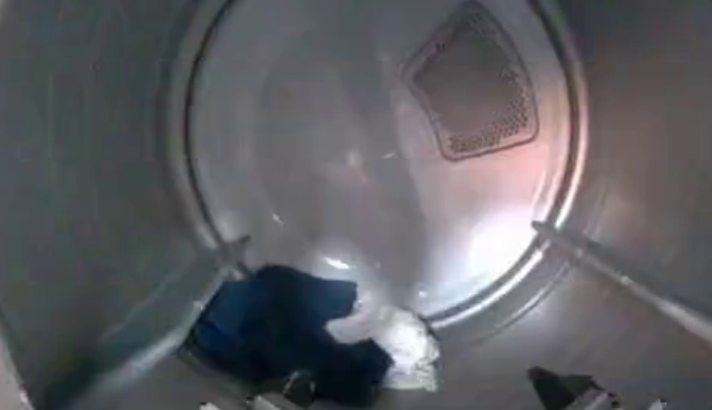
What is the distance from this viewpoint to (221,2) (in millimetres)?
53

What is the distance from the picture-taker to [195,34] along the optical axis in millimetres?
53

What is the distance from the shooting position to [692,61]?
4.1cm

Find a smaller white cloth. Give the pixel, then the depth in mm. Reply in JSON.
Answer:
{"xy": [400, 345], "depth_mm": 54}

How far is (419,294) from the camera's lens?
2.39 inches

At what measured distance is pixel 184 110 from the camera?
0.055 metres

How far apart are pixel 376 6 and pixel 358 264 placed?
0.030m

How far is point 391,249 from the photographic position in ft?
0.202

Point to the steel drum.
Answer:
(43, 168)

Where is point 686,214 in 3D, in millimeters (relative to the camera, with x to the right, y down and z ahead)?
(29, 1, 42)

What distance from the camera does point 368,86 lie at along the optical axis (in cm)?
5.9

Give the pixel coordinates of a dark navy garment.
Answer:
[271, 333]

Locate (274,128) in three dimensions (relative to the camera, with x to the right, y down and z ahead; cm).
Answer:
(-0.9, -0.9, 5.9)

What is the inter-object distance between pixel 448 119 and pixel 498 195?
11 mm

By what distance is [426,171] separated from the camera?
6.1cm
